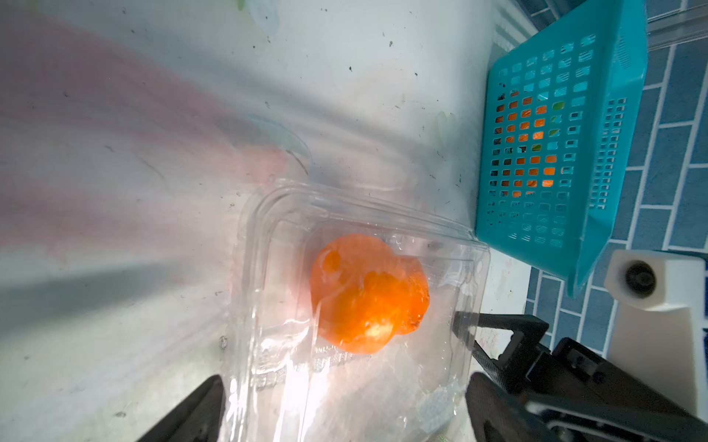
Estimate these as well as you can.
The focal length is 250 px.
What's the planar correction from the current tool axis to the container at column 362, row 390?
Go 0.014 m to the right and 0.121 m down.
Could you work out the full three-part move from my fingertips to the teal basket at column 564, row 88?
0.197 m to the right, 0.099 m up and 0.194 m forward to get there.
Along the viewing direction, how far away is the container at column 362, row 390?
Maybe 0.215 m.
